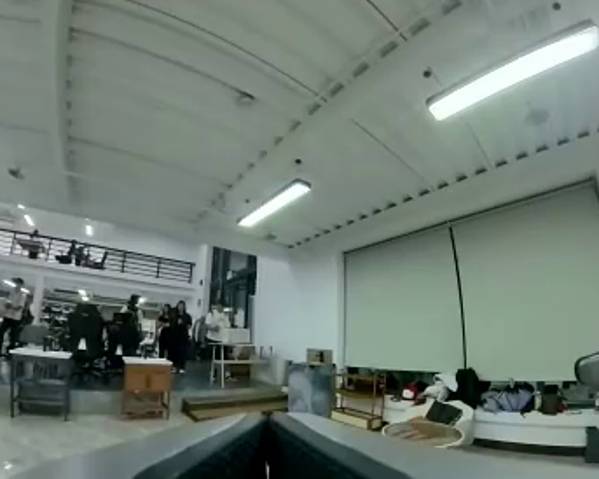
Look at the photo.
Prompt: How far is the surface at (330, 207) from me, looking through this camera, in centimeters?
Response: approximately 368.8 centimeters

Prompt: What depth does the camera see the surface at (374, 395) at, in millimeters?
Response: approximately 2898 millimeters

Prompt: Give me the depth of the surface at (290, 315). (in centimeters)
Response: approximately 473.0 centimeters

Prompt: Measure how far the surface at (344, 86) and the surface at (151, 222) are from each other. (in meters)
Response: approximately 3.096 meters

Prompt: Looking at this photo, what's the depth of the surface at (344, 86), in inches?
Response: approximately 74.2 inches

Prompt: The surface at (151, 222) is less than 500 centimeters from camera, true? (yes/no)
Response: yes

